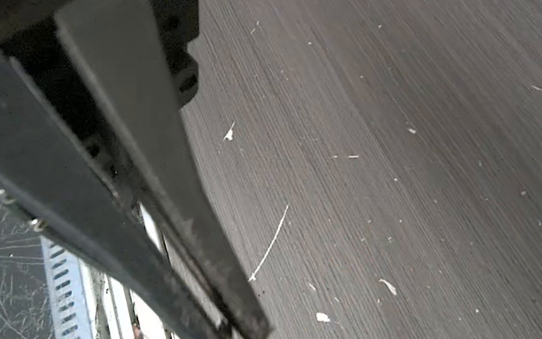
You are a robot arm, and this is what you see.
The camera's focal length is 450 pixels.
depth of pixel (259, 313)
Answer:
Close to 9.8 centimeters.
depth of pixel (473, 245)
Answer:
Close to 38.1 centimeters.
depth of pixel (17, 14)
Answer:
Close to 9.1 centimeters.
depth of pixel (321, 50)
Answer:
Close to 47.2 centimeters.
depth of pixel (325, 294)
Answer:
Close to 39.1 centimeters.
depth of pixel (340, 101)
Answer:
Close to 44.8 centimeters.
